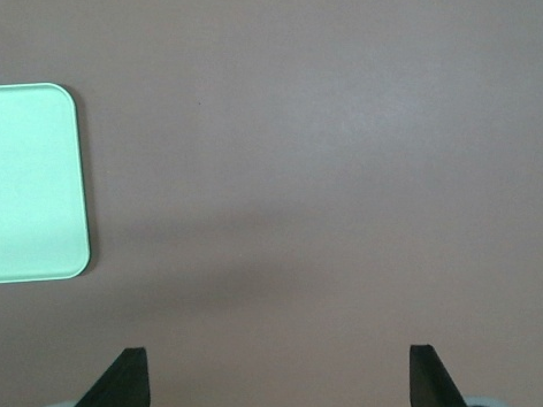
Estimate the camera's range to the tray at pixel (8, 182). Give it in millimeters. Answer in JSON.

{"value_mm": 633}

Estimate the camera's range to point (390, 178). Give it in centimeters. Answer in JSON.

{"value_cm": 60.9}

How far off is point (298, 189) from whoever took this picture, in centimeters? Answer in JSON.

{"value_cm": 61.7}

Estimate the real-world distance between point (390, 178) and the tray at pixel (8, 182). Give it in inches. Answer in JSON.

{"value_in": 20.6}

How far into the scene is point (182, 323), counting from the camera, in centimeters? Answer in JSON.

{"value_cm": 64.7}

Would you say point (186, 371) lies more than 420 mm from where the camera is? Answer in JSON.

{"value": true}

